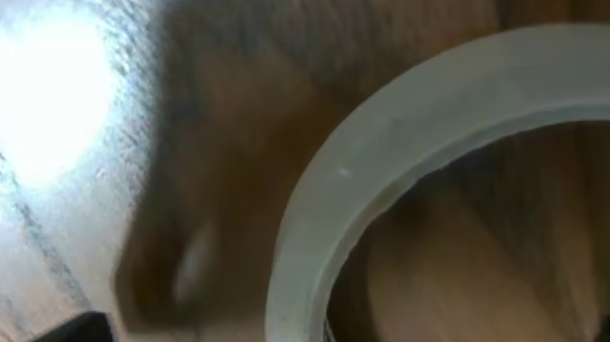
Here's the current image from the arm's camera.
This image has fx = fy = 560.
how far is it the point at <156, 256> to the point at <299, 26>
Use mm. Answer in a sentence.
A string stretched from the point at <156, 256> to the point at <299, 26> would measure 47 millimeters.

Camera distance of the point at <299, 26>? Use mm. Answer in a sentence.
In camera coordinates, the point at <299, 26> has a depth of 77 millimeters.

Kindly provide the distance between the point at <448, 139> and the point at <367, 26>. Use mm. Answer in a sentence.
The 3D distance between the point at <448, 139> and the point at <367, 26> comes to 20 millimeters.

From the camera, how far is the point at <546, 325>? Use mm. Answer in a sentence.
The depth of the point at <546, 325> is 101 millimeters.

